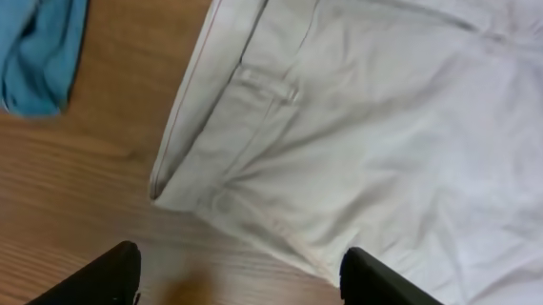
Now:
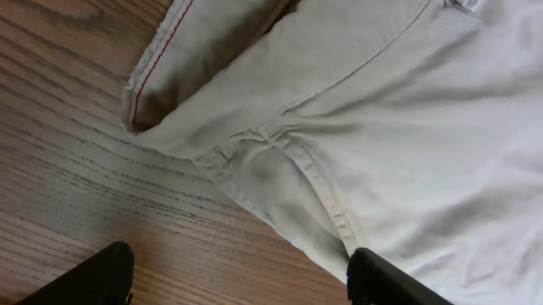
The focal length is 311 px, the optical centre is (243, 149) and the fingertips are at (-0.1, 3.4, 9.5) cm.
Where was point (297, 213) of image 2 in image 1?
[255, 228]
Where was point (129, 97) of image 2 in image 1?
[151, 186]
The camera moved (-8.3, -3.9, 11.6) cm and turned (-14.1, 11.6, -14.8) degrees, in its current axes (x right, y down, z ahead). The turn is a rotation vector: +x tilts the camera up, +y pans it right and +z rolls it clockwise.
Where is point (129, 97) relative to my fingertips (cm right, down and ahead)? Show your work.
Same point in image 1: (151, 186)
Lens distortion: small
Corrected for the turn = (151, 186) rotated by (14.1, -11.6, 14.8) degrees = (79, 73)
Parallax in x = 79 - 129 = -50 px
Pixels from centre = 79 - 243 = -164 px
Depth = (focal length * move right - pixels from centre * move ahead) / parallax = (311 * (-8.3) - (-164) * 11.6) / (-50) = (-2581.3 - (-1902.4)) / (-50) = -678.9 / (-50) = 13.6 cm
Right of the camera = (x - centre x) * depth / focal length = (129 - 243) * 13.6 / 311 = -5.0 cm
Down from the camera = (y - centre y) * depth / focal length = (97 - 149) * 13.6 / 311 = -2.3 cm
From the fingertips = (right, down, depth) - fingertips = (-5.0, -2.3, 13.6) - (-0.1, 3.4, 9.5) = (-4.9, -5.7, 4.1) cm
Is that point where the fingertips would close? no
